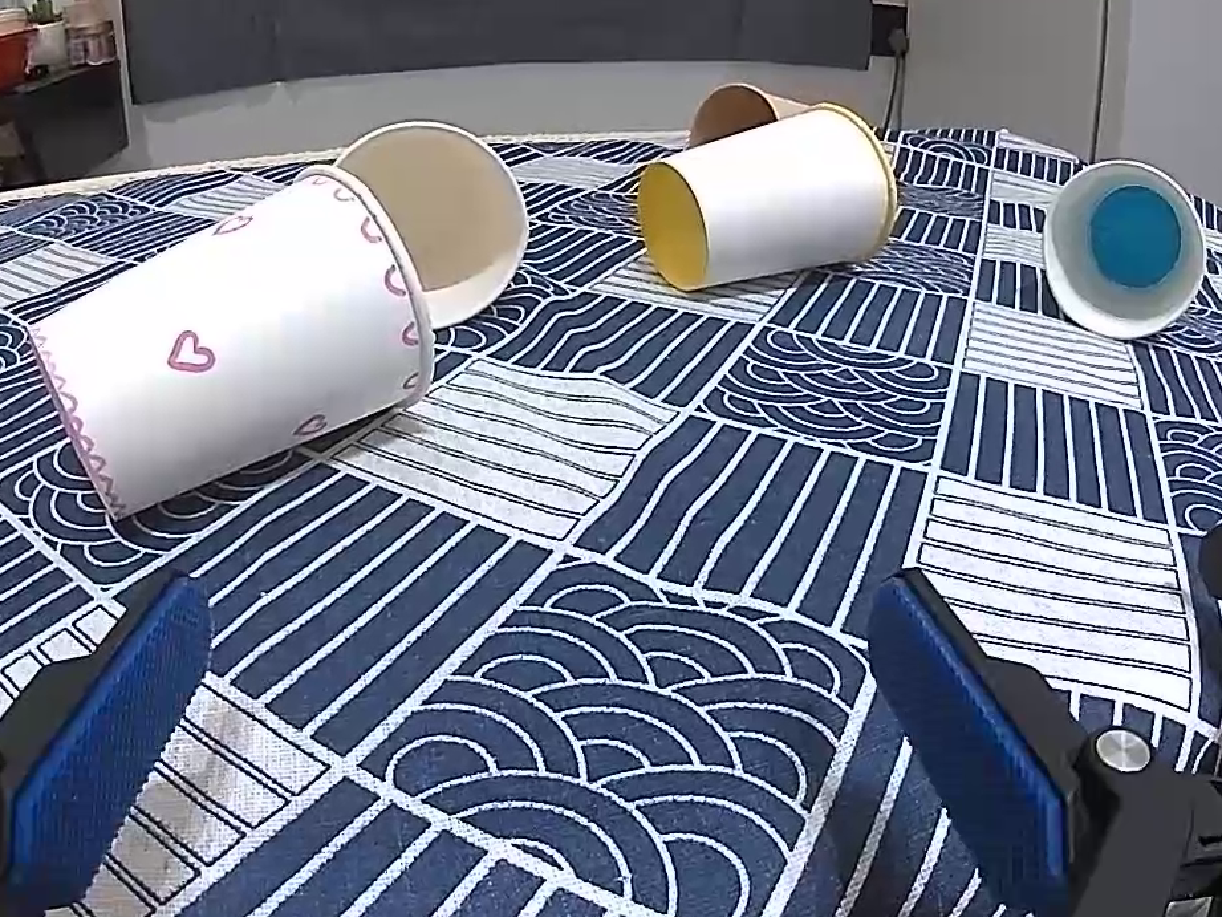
If the camera pans right, will the heart-print cup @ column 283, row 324 drift toward the middle of the frame?
no
To remove the heart-print cup from the shot by discarding one half, left or right, which half goes?
left
